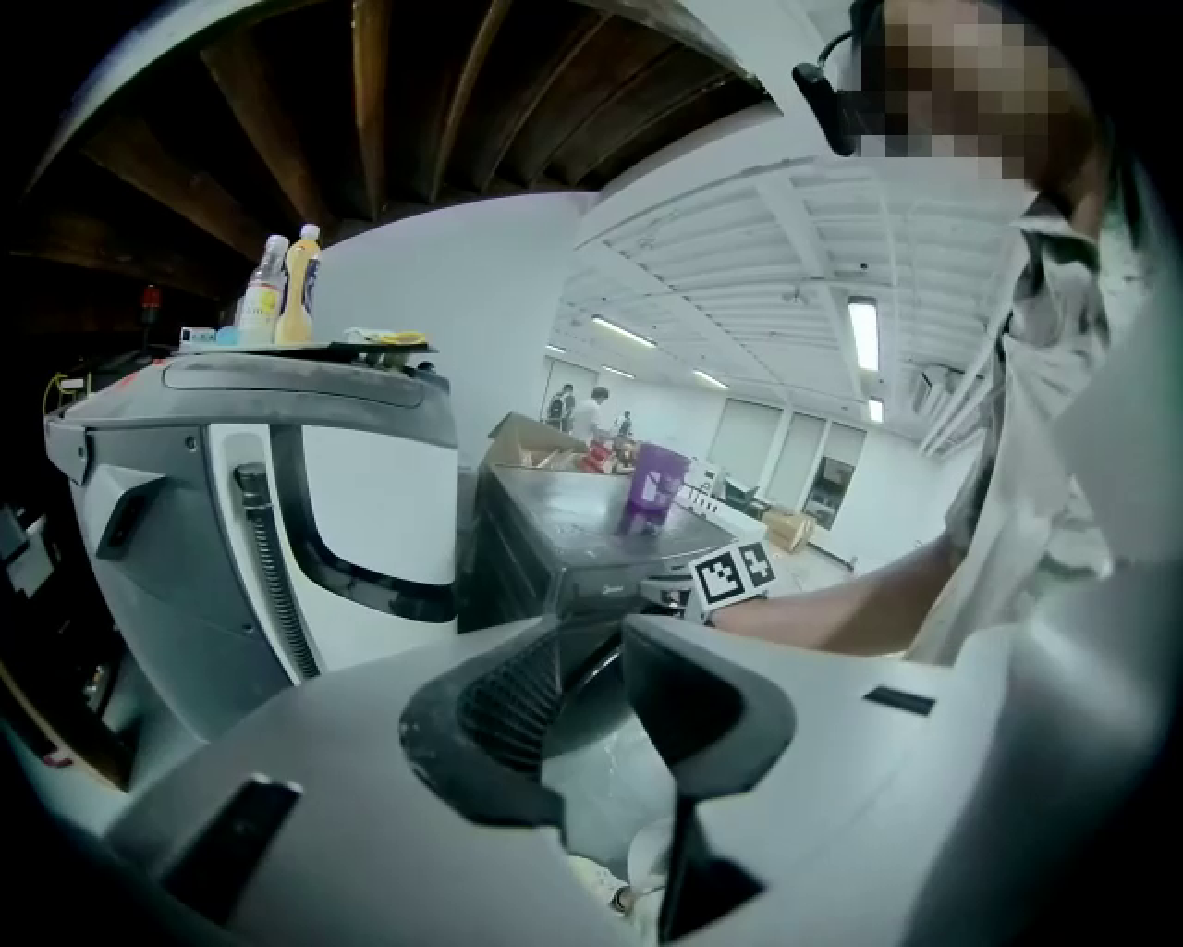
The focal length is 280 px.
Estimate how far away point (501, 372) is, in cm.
159.9
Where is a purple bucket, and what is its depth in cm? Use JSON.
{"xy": [658, 474], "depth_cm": 78.3}
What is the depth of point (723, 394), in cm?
484.1
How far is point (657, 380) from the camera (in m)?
5.257
